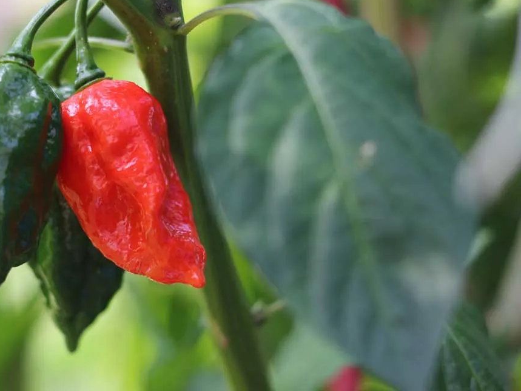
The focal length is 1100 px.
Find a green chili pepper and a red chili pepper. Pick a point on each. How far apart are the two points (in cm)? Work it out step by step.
Green chili pepper: pixel (4, 161), depth ~ 26.4 cm
Red chili pepper: pixel (128, 183), depth ~ 27.5 cm
Difference in the image plane ~ 3.0 cm
Depth difference = 27.5 - 26.4 = 1.1 cm
Straight-line distance = sqrt(difference in the image plane**2 + depth difference**2) = sqrt(3.0**2 + 1.1**2) = 3.2 cm
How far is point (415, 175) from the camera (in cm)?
23.5
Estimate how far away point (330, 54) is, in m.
0.256
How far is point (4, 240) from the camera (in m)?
0.261
